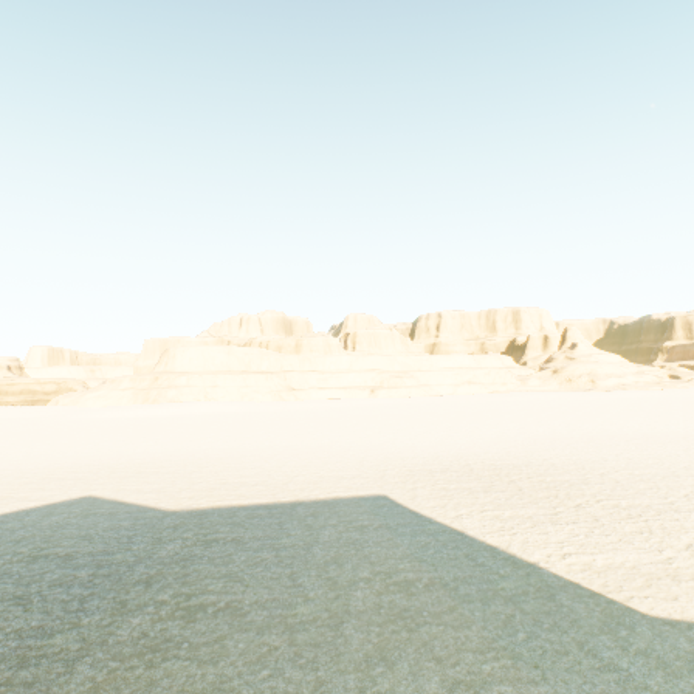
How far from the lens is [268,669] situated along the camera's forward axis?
699 cm

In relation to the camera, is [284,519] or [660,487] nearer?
[284,519]

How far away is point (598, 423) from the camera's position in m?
37.3

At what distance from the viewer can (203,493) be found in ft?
58.3

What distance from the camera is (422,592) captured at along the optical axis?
921cm

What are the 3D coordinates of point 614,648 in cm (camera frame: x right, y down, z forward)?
(370, 415, 722)

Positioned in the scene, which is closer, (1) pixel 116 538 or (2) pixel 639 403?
(1) pixel 116 538

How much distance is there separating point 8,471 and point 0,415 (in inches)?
2070

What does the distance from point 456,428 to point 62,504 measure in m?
26.6

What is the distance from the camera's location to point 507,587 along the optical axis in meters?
9.29

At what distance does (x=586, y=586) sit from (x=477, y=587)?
1929mm

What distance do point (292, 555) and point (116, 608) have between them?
3.60 meters

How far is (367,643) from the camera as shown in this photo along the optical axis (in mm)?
7558

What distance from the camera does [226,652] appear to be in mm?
7440

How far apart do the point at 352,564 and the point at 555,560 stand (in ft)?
13.7

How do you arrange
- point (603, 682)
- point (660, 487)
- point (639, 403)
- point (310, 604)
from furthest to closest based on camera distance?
1. point (639, 403)
2. point (660, 487)
3. point (310, 604)
4. point (603, 682)

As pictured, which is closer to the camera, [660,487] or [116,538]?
[116,538]

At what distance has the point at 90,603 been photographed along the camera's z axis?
9.22 metres

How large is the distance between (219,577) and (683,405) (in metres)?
58.8

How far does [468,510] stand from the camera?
14.5 metres

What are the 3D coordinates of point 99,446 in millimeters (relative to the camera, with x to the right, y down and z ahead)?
(-15530, 6230, 32012)

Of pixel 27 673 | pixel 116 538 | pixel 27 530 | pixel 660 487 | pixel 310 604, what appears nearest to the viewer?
pixel 27 673

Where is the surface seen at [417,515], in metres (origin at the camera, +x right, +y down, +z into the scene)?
(1.96, 4.64, 14.21)
